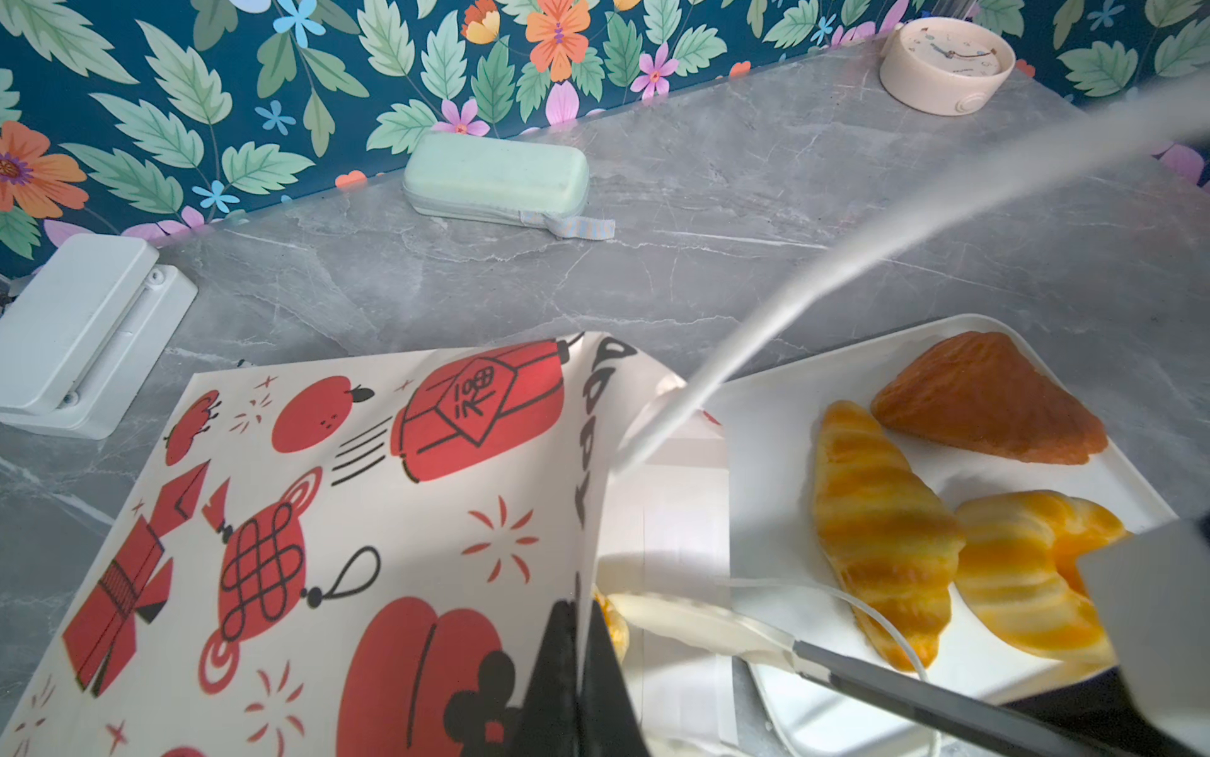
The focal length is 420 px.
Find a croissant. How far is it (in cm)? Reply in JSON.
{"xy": [884, 524], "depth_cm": 24.3}
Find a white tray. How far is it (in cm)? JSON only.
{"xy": [771, 405], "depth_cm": 32.5}
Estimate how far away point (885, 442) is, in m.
0.277
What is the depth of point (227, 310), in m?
0.371
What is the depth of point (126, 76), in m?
0.338
